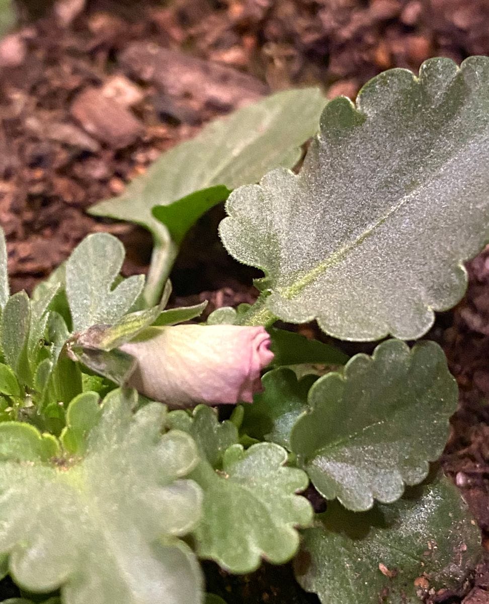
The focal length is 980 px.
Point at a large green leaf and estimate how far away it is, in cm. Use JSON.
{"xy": [214, 168], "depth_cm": 14.8}
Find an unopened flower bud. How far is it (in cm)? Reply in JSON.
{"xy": [199, 363], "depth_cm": 10.5}
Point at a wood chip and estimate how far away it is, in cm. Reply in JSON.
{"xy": [105, 118], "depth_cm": 17.5}
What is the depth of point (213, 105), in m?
0.178
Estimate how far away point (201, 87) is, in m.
0.179
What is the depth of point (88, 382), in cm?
12.1
